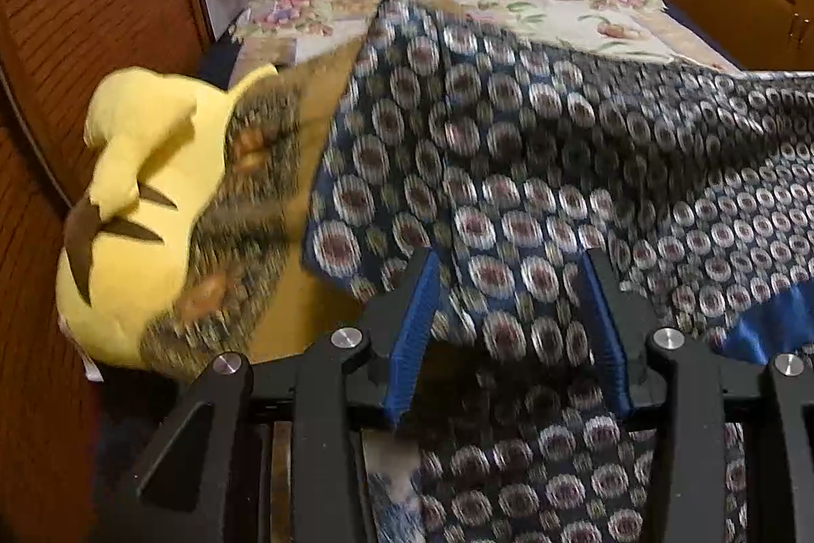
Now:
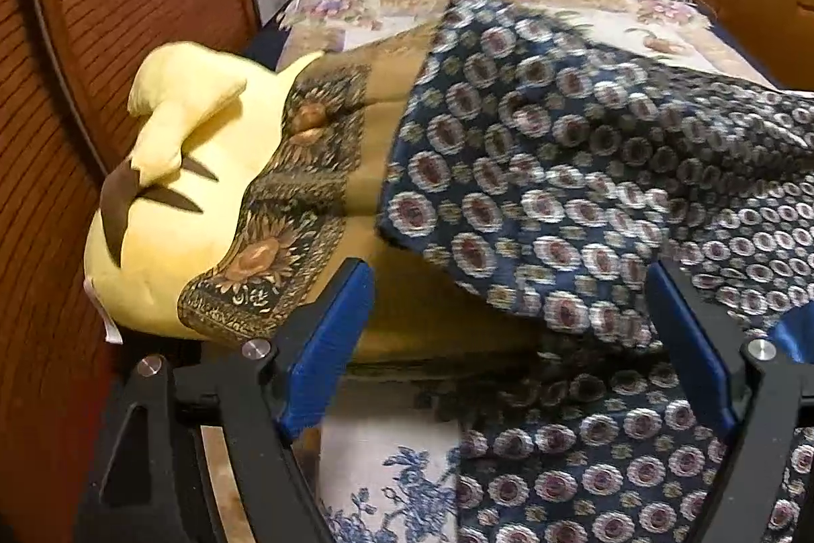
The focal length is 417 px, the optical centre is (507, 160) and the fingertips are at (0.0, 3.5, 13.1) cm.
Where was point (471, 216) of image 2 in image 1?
[402, 243]
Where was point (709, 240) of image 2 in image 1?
[663, 239]
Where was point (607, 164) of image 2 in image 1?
[545, 173]
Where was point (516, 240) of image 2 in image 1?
[449, 264]
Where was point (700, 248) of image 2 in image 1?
[653, 249]
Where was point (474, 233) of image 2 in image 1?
[405, 262]
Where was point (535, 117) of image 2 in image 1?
[465, 132]
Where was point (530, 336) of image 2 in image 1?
[472, 360]
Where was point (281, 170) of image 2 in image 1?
[225, 202]
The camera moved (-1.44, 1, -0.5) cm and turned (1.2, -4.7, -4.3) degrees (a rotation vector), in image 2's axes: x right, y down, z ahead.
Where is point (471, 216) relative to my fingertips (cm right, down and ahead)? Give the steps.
Same point in image 1: (402, 243)
Lens distortion: too large to triangulate
Depth by eye ~ 13.8 cm
Right of the camera = (x - centre x) * depth / focal length = (471 - 507) * 13.8 / 417 = -1.2 cm
Down from the camera = (y - centre y) * depth / focal length = (216 - 160) * 13.8 / 417 = 1.9 cm
Offset = (right, down, depth) - fingertips = (-1.2, 1.9, 13.8) - (0.0, 3.5, 13.1) = (-1.2, -1.6, 0.7) cm
Would closing now pinch that exact spot? maybe
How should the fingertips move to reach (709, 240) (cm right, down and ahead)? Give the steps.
Same point in image 1: (663, 239)
Lens distortion: too large to triangulate
Depth by eye ~ 21.4 cm
Right of the camera ~ 11.5 cm
Down from the camera ~ 4.5 cm
Offset = (right, down, depth) - fingertips = (11.5, 4.5, 21.4) - (0.0, 3.5, 13.1) = (11.5, 1.0, 8.3) cm
Would closing now pinch that exact spot? no
